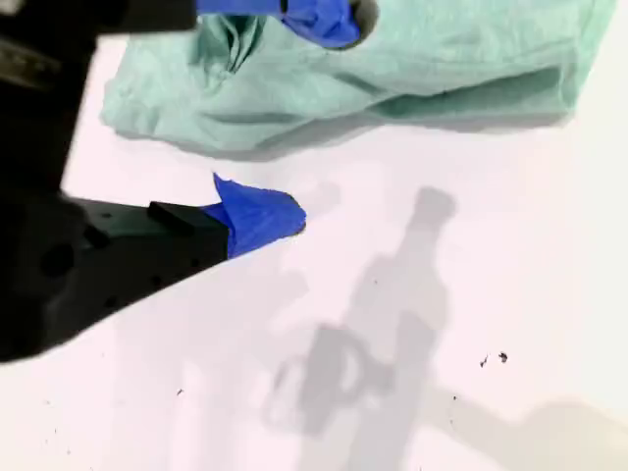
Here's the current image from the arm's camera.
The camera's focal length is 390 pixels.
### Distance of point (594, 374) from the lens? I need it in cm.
11.1 centimetres

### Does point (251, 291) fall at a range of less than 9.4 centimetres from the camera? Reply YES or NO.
NO

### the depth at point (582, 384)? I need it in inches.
4.4 inches

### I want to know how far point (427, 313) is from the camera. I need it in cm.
14.3 centimetres

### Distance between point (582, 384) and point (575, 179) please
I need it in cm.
6.2 centimetres

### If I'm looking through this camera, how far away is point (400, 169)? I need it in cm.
15.7 centimetres

